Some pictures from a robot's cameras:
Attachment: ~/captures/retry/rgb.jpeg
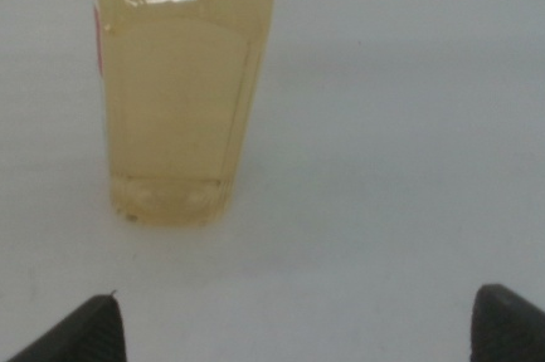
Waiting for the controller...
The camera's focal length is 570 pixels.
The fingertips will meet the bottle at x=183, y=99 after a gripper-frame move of 1.5 inches left, 0.9 inches up and 4.2 inches forward.
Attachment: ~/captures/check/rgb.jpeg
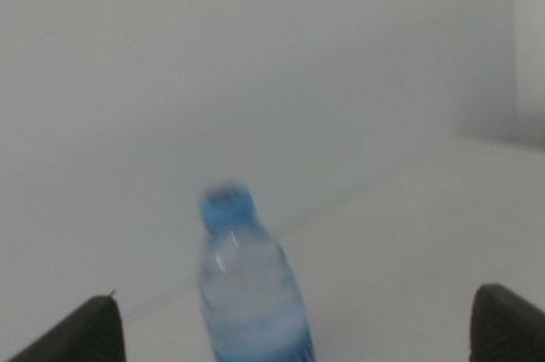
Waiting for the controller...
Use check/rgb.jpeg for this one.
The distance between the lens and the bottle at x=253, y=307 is 13.4 inches.
